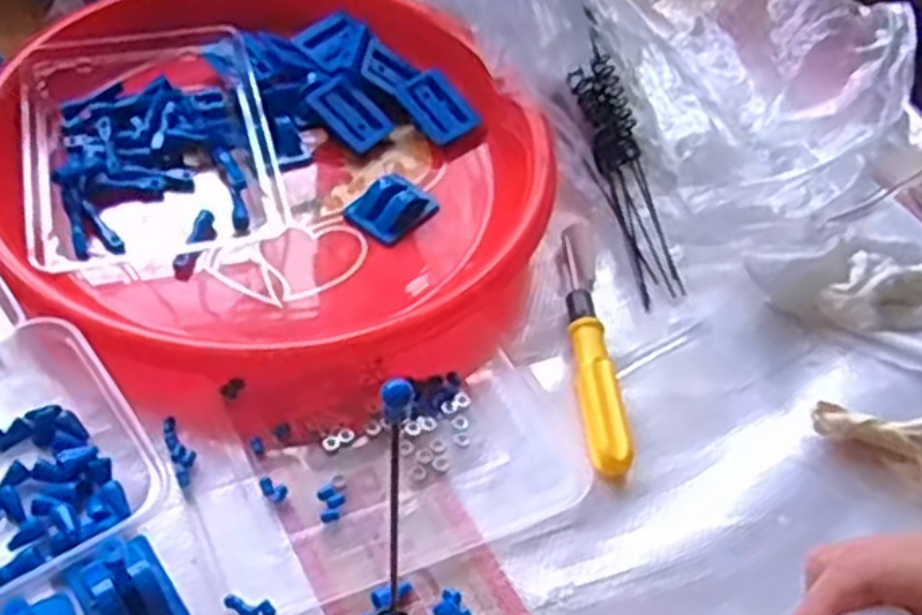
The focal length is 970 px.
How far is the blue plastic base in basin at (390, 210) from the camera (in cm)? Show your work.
Edges: (364, 234), (419, 186)
Physical span across the line of sight ~ 3.8 cm
Apparent span = sqrt((419 - 364)**2 + (234 - 186)**2) = 73 px
Depth = focal length * physical span / apparent span = 970 * 3.8 / 73 = 50.5 cm
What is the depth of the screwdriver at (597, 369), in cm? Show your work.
Edges: (563, 230), (618, 483)
Physical span across the line of sight ~ 12.4 cm
Apparent span = sqrt((618 - 563)**2 + (483 - 230)**2) = 259 px
Depth = focal length * physical span / apparent span = 970 * 12.4 / 259 = 46.4 cm
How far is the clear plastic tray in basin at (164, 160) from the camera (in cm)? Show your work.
Edges: (57, 193), (299, 122)
Physical span across the line of sight ~ 13.3 cm
Apparent span = sqrt((299 - 57)**2 + (193 - 122)**2) = 252 px
Depth = focal length * physical span / apparent span = 970 * 13.3 / 252 = 51.2 cm
